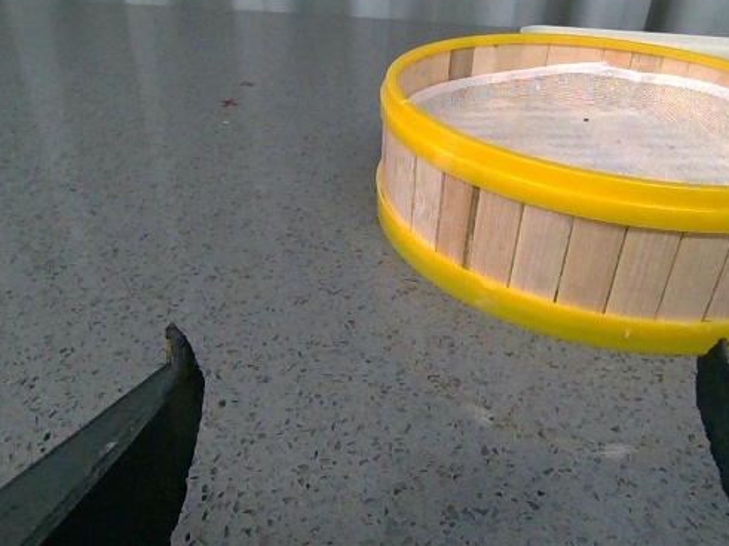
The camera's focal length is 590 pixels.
end effector to the wooden steamer basket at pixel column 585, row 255 axial: 99 millimetres
lateral correction for the wooden steamer basket: right: 59 millimetres
